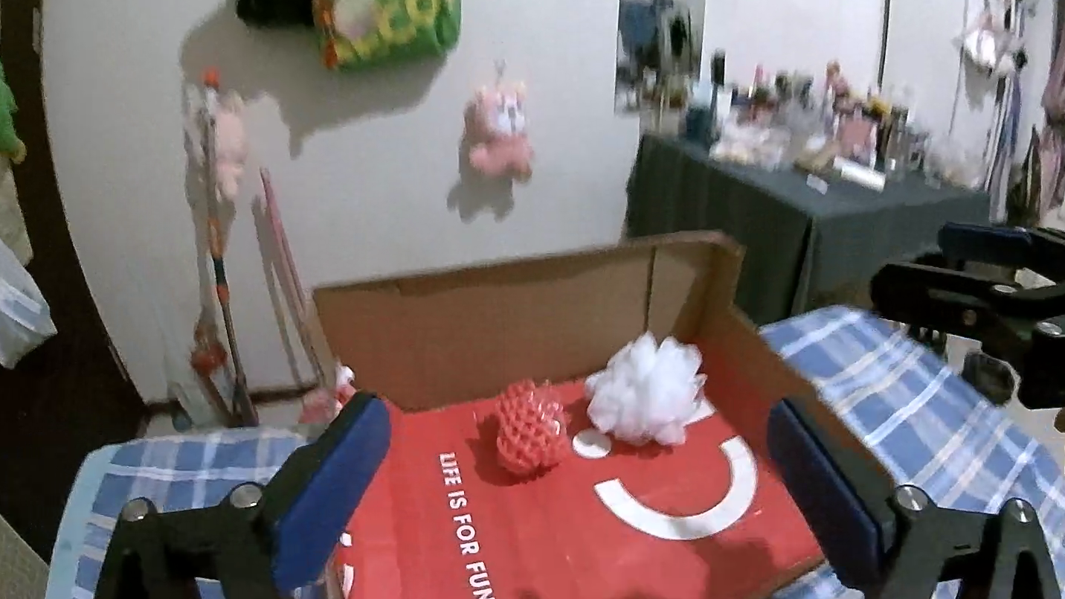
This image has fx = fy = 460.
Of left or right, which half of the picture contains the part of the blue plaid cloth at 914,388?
right
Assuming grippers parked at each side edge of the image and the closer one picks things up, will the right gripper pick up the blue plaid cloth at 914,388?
yes
